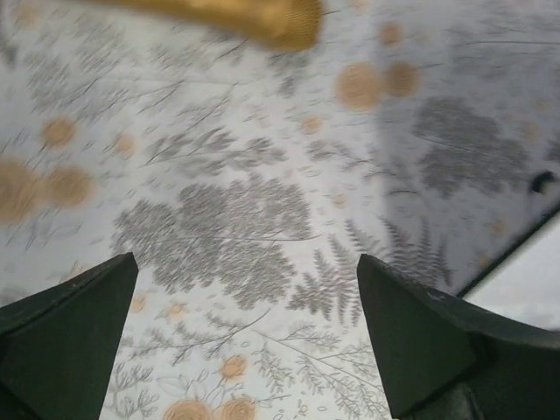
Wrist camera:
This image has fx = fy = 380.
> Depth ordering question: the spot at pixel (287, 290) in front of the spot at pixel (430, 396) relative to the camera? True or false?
false
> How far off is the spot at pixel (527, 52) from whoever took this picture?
about 14.4 in
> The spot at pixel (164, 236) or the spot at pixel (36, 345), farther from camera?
the spot at pixel (164, 236)
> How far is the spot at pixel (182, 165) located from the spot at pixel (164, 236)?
about 2.2 in
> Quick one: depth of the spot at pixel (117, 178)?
about 10.4 in
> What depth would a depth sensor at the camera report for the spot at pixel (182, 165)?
about 10.9 in
